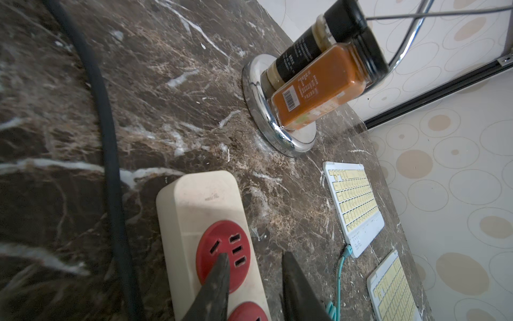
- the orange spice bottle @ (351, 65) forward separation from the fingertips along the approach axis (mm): 112
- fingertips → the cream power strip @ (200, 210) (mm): 40
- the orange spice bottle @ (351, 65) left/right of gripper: right
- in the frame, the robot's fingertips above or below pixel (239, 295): above
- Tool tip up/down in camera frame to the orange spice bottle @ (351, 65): up
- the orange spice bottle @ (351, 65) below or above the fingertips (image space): above
